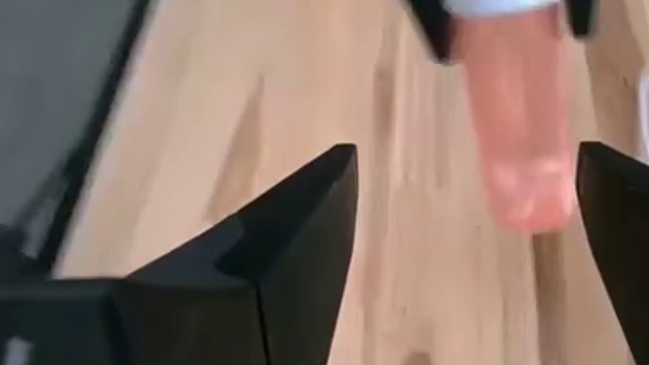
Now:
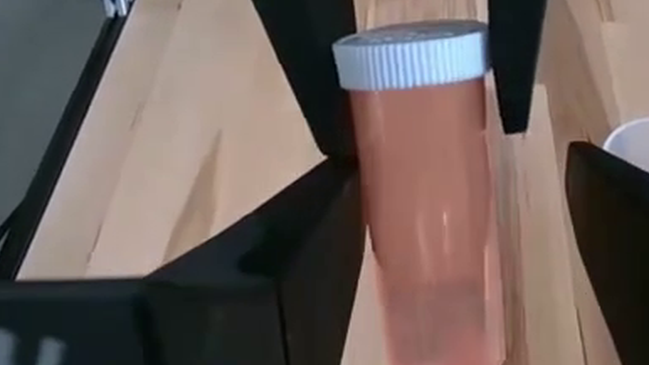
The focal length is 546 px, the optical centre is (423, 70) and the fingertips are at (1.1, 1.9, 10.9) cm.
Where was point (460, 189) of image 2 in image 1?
[539, 84]
